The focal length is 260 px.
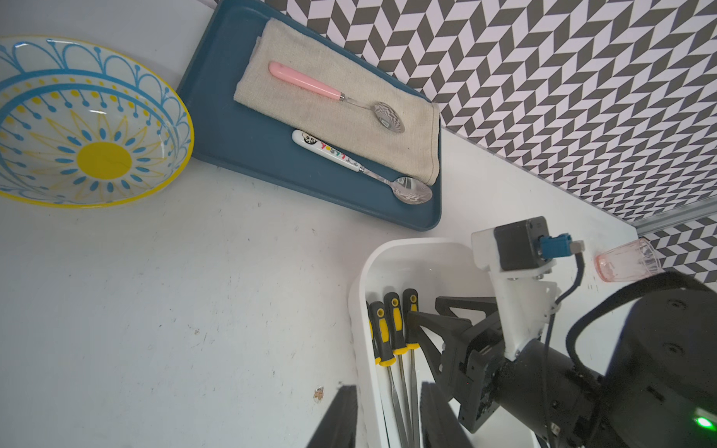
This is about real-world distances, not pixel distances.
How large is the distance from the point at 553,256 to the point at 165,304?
0.999 ft

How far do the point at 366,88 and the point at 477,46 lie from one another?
0.16m

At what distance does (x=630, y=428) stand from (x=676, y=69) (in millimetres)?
509

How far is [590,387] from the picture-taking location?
14.3 cm

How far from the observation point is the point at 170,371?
0.21 meters

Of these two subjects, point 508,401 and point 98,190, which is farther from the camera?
point 98,190

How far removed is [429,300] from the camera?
1.064 ft

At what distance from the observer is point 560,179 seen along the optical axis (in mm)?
578

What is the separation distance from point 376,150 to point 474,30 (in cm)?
19.6

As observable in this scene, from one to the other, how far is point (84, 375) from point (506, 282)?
1.032 feet

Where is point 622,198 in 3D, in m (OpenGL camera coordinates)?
(0.657, 0.061, -0.617)

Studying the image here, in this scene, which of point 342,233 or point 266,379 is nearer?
point 266,379

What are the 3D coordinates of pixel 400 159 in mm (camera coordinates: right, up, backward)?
(61, 84, -374)

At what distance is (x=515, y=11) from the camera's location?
33.0 centimetres

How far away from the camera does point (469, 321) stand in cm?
20.8

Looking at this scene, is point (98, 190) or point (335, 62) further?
point (335, 62)

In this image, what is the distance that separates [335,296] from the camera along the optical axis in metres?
0.28

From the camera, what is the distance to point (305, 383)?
0.800ft

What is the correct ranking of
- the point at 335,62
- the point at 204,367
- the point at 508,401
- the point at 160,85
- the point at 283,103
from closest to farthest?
the point at 508,401 → the point at 204,367 → the point at 160,85 → the point at 283,103 → the point at 335,62

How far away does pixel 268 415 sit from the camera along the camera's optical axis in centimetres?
22.5

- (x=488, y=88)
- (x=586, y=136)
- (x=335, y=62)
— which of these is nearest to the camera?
(x=335, y=62)

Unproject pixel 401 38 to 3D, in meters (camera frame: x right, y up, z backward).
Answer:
(0.060, 0.238, -0.369)

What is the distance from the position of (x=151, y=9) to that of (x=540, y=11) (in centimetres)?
46.2
